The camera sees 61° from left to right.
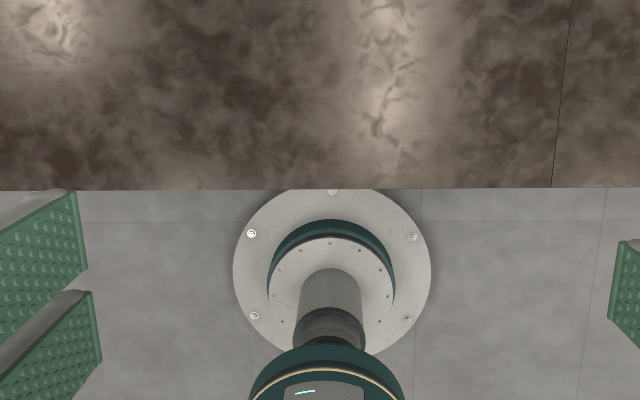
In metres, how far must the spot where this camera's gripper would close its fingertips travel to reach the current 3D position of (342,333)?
1.002

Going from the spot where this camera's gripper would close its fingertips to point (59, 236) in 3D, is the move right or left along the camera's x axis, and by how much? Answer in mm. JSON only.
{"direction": "left", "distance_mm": 84}

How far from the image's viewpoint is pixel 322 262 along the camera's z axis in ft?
4.617

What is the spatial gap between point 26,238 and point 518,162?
0.717 meters

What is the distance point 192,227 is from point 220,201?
11.6 cm

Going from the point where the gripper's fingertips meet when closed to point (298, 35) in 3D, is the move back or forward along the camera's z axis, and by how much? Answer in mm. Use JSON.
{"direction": "forward", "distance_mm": 549}

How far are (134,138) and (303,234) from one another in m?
0.715

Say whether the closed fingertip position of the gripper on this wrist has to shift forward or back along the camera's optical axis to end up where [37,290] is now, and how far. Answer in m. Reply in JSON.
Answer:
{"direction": "back", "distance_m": 0.026}

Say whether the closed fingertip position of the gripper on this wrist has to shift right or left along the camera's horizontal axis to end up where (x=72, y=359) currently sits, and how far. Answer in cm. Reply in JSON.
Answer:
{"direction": "left", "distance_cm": 8.3}

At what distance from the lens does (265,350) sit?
5.500ft

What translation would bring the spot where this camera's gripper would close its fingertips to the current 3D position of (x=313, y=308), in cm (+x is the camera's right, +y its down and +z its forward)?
(-2.3, 21.8, 105.3)

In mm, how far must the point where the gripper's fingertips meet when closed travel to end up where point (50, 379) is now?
90

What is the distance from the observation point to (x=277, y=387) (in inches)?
34.51

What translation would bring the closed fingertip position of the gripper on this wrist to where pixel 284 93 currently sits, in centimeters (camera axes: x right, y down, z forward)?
(-5.7, -17.0, 57.2)

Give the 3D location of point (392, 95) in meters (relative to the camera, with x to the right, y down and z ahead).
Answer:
(0.098, -0.141, 0.742)

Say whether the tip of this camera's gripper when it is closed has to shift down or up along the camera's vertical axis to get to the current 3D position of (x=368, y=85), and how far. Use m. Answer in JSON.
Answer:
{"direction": "up", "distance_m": 0.179}

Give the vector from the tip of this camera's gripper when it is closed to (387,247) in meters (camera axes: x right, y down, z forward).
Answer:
(0.178, 0.106, 1.337)

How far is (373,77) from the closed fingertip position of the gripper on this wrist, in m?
0.596

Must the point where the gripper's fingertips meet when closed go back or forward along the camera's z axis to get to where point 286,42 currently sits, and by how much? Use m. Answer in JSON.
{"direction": "forward", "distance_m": 0.552}

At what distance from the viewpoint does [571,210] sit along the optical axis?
1.509 metres
